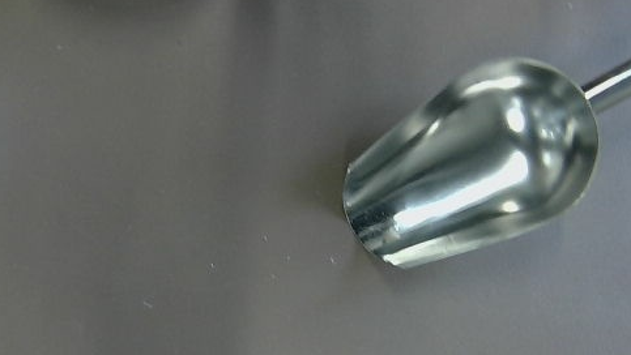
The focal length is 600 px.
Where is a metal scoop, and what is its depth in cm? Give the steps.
Location: (490, 159)
Edge pixels: (486, 64), (572, 204)
Size in the image = √((572 - 486)² + (204 - 64)²) = 164 px
Real size ≈ 9.4 cm
Depth = focal length · real size / size in the image = 600 · 9.4 / 164 = 34.4 cm
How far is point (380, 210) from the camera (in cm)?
36.4
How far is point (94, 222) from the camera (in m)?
0.383
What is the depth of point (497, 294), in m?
0.376
